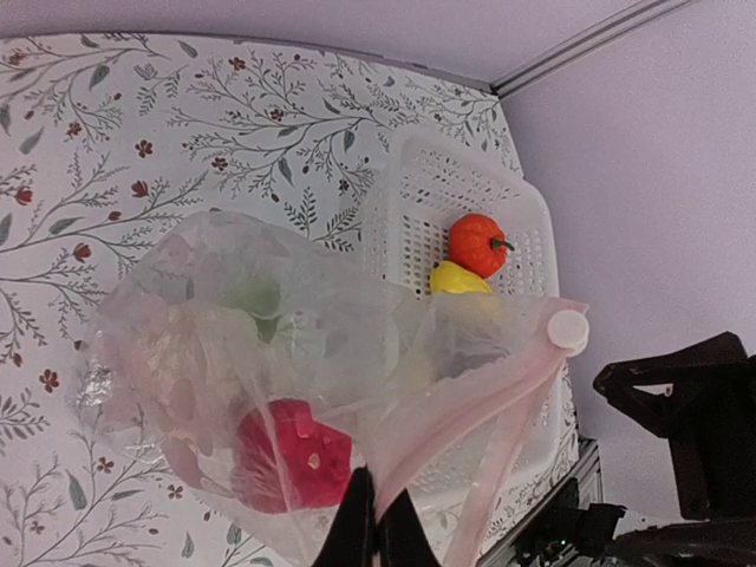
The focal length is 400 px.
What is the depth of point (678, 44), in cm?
44.2
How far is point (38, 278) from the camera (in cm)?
24.0
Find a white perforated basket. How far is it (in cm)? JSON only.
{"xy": [434, 182], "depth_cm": 43.7}
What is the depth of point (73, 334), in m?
0.25
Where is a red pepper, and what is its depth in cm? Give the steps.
Location: (478, 245)
Opposite edges: (450, 229), (506, 258)
Size in the image = sqrt((506 - 450)**2 + (258 - 229)**2) = 63 px
Actual size ~ 7.9 cm
Distance = focal length * actual size / size in the image = 400 * 7.9 / 63 = 50.2 cm
